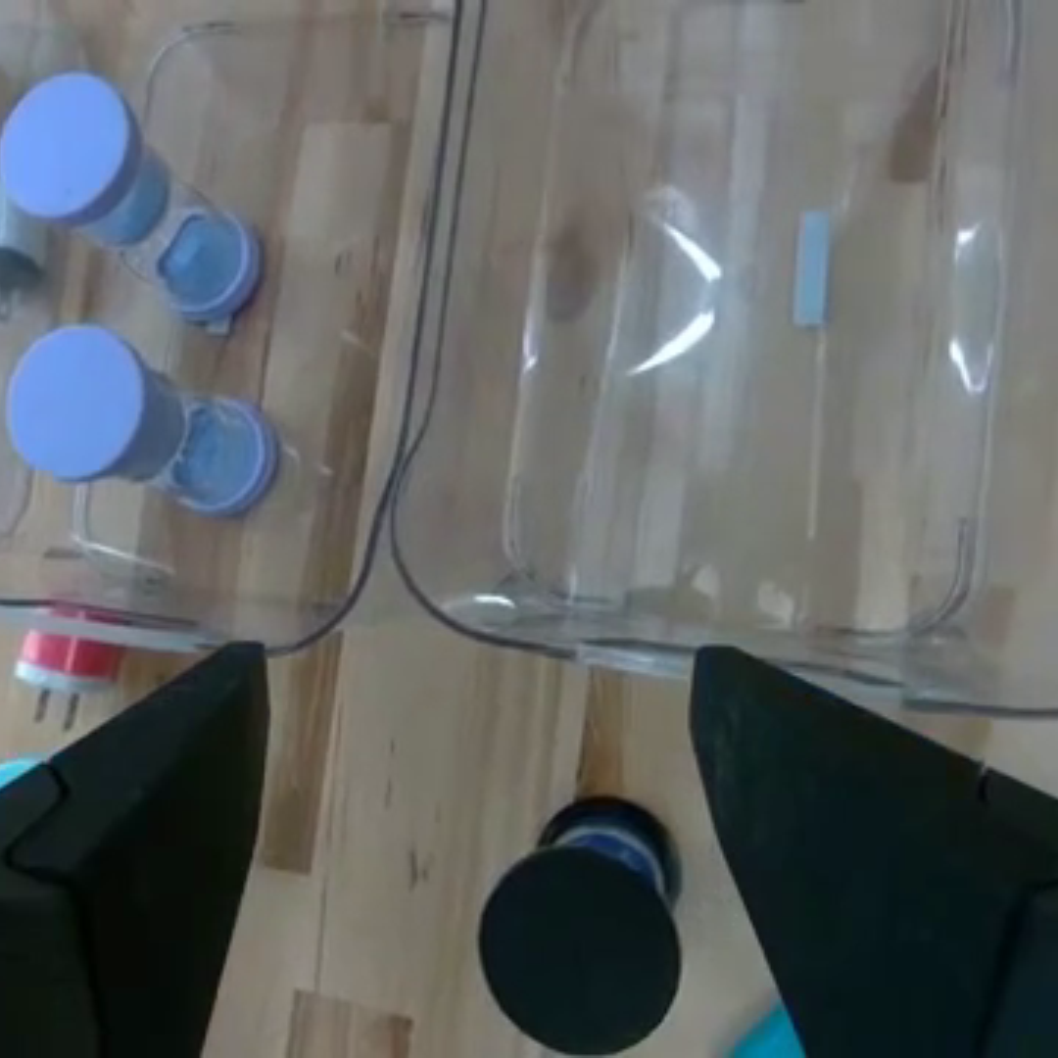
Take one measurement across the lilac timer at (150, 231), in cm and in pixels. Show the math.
Physical size ≈ 10.5 cm
Endpoints: (21, 102), (233, 314)
Apparent size = √((233 - 21)² + (314 - 102)²) = 300 px
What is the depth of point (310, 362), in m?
0.36
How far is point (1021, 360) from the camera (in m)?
0.30
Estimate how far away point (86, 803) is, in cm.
6.8
